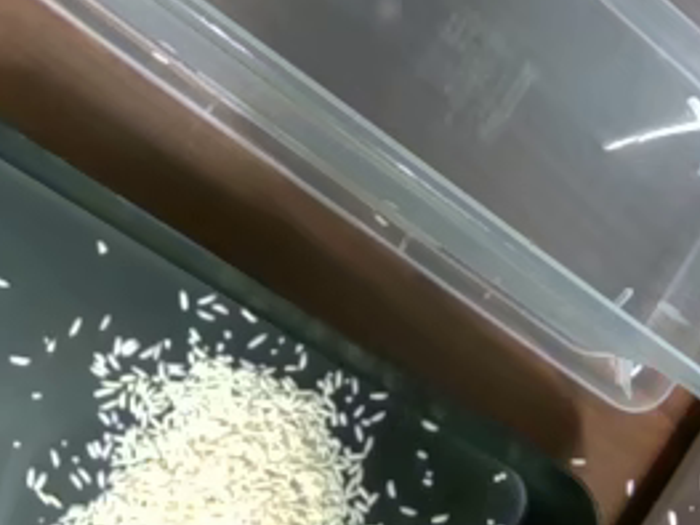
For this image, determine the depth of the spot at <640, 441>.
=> 344 millimeters
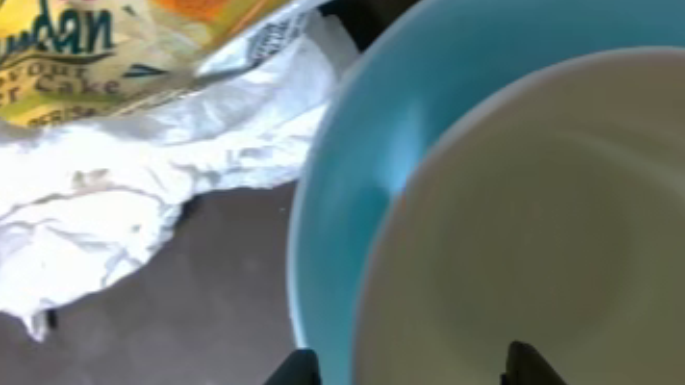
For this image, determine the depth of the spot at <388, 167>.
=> 132 millimeters
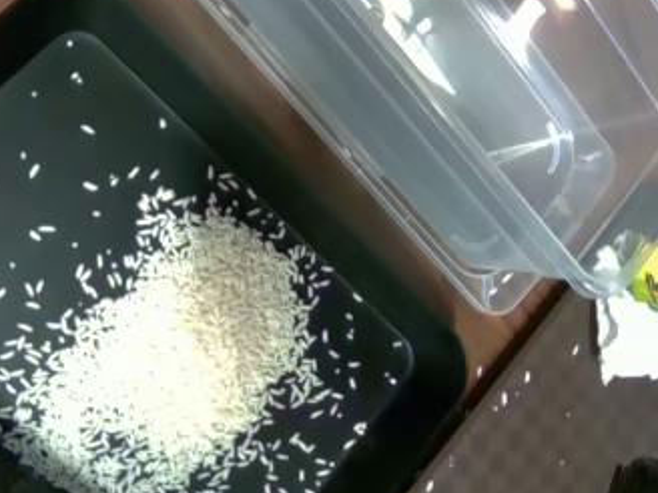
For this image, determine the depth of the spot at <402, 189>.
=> 354 millimeters
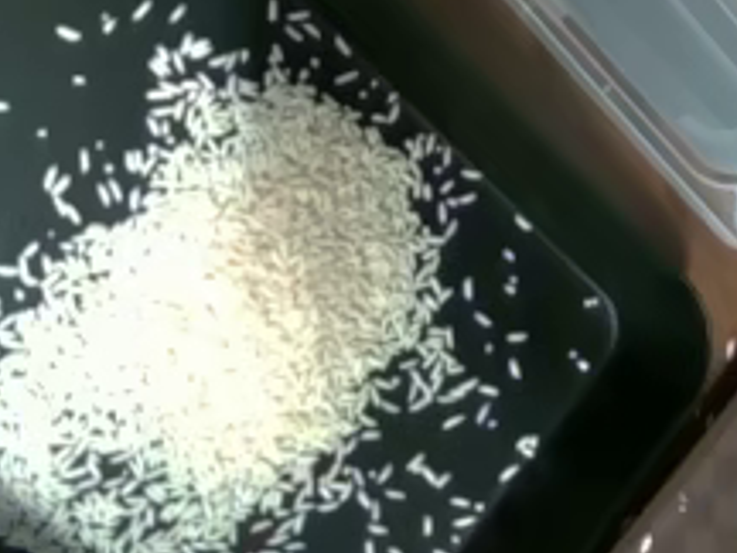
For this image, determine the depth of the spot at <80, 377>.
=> 316 millimeters
